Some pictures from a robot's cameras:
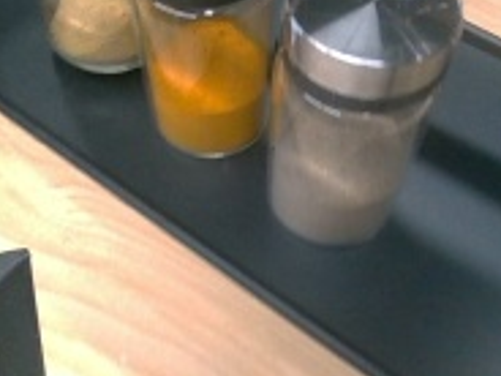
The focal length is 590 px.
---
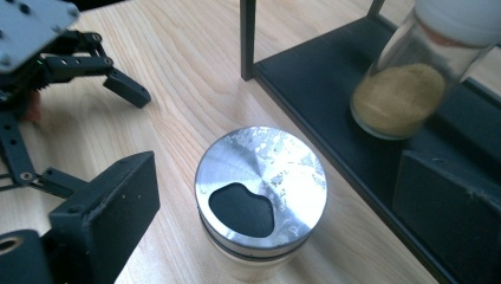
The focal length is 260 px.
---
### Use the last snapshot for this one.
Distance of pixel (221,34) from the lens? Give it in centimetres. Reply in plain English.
Pixel (221,34) has a depth from the camera of 31.6 cm.

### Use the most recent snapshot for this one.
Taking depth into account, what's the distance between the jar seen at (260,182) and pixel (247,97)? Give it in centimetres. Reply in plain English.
In the real scene, the jar seen at (260,182) and pixel (247,97) are separated by 16.6 cm, point to point.

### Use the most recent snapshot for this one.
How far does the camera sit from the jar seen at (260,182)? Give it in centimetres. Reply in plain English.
The distance between the lens and the jar seen at (260,182) is 11.1 cm.

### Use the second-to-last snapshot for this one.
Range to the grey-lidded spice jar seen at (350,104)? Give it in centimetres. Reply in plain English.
The distance between the camera and the grey-lidded spice jar seen at (350,104) comes out to 20.7 cm.

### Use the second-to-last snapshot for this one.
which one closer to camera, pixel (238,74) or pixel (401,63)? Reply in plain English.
Of pixel (238,74) and pixel (401,63), the shallower in depth is pixel (401,63).

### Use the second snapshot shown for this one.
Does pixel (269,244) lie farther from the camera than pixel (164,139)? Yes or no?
no

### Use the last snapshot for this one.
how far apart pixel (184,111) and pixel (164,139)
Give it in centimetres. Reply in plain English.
Between pixel (184,111) and pixel (164,139), the distance is 3.5 cm.

